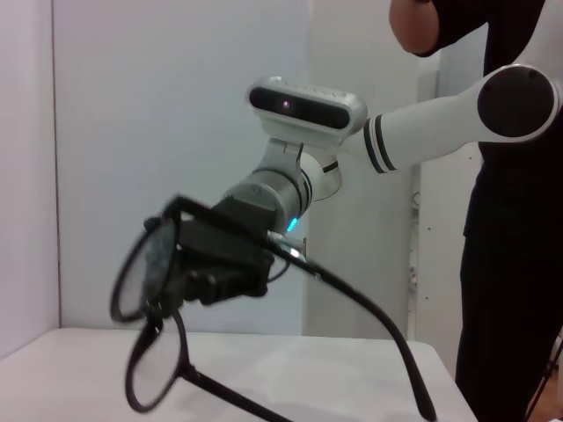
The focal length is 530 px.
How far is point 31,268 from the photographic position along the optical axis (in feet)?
2.551

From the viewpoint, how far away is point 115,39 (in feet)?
2.715

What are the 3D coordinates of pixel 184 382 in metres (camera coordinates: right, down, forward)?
(-0.111, 0.206, 0.654)

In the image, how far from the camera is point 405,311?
196.6cm

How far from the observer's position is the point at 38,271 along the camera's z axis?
2.607 feet

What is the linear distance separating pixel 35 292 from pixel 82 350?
4.50 inches

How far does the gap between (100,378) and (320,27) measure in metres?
1.498

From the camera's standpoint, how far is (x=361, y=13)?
73.15 inches

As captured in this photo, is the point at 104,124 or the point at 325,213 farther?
the point at 325,213

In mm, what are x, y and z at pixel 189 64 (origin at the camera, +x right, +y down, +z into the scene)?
(-132, -228, 825)

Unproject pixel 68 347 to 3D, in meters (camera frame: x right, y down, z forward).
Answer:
(-0.297, 0.193, 0.773)

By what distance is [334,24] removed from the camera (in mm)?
1851

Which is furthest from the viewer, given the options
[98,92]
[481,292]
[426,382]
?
[481,292]

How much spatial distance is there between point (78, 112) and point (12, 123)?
0.422 ft

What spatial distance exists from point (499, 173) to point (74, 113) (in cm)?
71.2

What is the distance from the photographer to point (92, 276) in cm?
85.9

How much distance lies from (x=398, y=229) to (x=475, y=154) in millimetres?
362

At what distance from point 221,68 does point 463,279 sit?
608 millimetres

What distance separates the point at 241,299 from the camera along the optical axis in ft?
2.777

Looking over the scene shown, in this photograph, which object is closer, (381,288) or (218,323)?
(218,323)

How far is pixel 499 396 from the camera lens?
1.007 meters

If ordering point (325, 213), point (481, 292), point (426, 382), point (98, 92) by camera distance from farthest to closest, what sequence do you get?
point (325, 213), point (481, 292), point (98, 92), point (426, 382)
